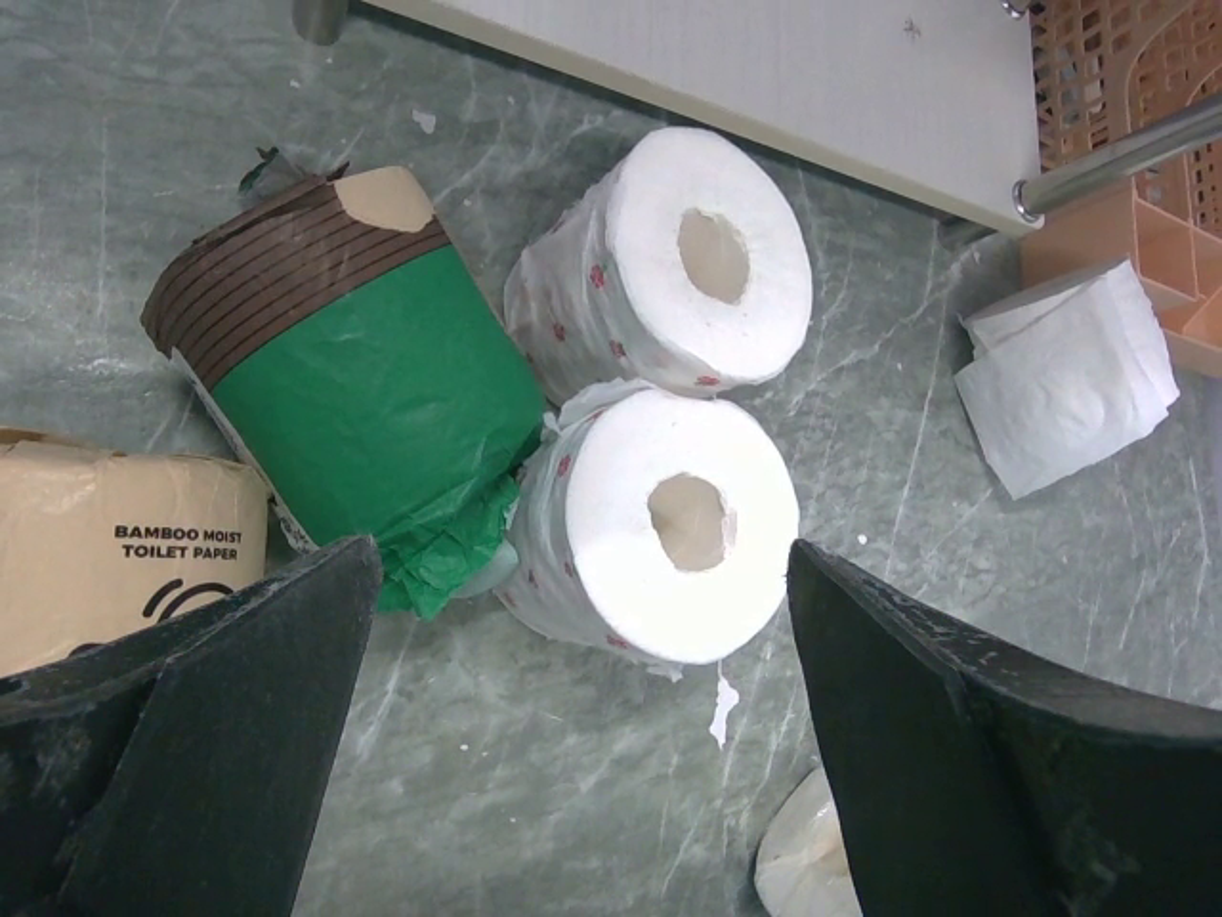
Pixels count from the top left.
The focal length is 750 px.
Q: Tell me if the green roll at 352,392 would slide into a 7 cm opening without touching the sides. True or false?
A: false
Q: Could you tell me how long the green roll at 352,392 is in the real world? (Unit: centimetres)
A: 14.6 cm
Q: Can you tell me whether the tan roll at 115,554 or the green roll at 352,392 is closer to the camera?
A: the tan roll
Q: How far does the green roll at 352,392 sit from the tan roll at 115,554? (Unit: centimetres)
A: 8.5 cm
